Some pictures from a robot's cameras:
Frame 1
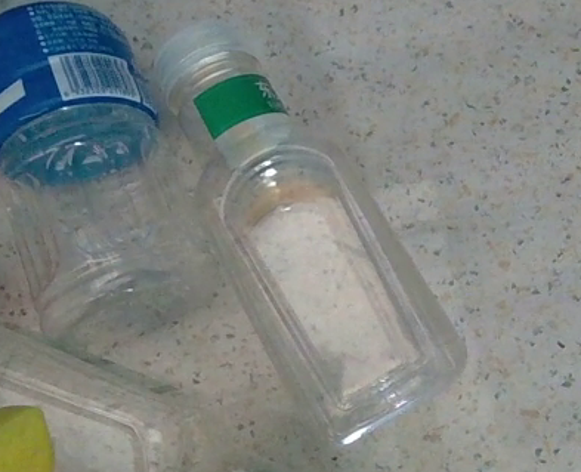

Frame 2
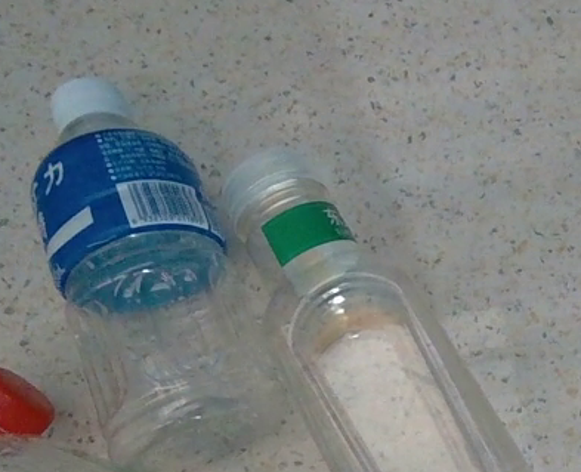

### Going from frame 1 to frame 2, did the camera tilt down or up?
up

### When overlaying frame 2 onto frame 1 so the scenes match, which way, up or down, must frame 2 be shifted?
up

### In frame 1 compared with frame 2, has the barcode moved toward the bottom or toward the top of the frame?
toward the top

